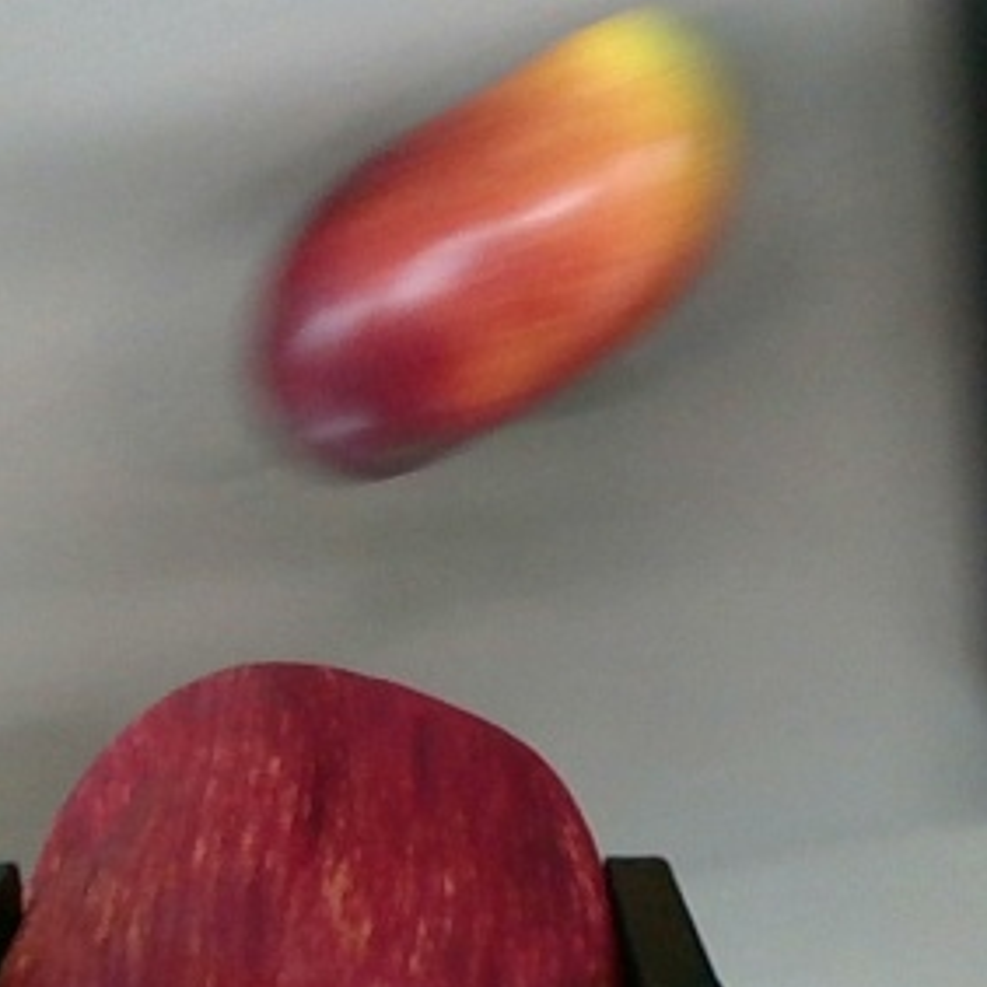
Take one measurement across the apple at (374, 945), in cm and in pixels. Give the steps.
True size ≈ 5.9 cm
Endpoints: (15, 945), (614, 945)
Size in the image = 614 - 15 = 599 px
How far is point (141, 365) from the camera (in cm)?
33.7
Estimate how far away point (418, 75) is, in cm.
31.4
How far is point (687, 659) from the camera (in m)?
0.37
